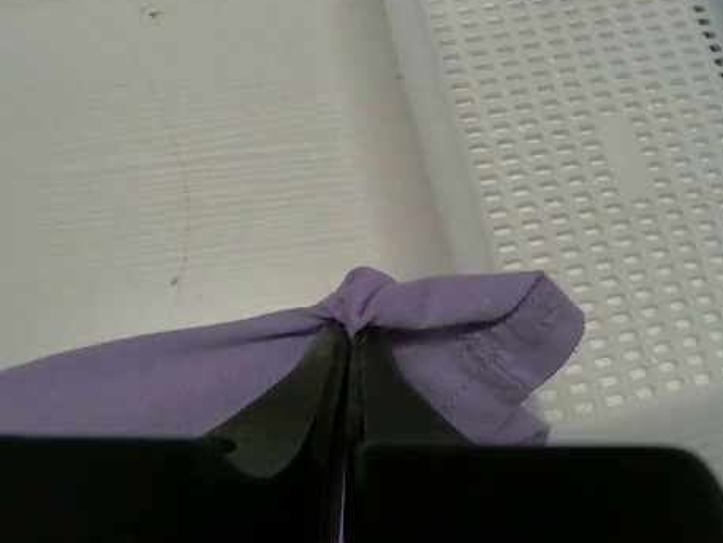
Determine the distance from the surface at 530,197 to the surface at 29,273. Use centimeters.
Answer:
25.4
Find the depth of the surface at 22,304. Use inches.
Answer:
11.7
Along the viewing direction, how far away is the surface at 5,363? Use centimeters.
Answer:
29.0
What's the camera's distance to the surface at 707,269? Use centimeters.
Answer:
31.8
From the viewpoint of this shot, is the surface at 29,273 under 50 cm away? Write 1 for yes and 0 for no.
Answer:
1
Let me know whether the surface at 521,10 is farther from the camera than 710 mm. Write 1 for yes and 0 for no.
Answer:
0
